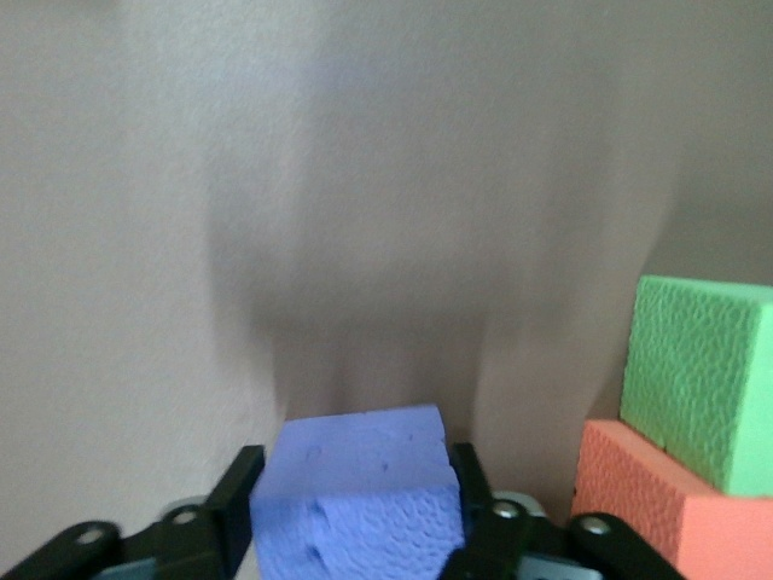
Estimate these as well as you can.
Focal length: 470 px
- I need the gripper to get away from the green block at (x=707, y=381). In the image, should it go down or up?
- Down
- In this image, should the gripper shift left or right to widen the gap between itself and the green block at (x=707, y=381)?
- Left
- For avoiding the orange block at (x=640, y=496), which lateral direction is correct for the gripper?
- Left
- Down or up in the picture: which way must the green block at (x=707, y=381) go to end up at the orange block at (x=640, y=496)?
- Down
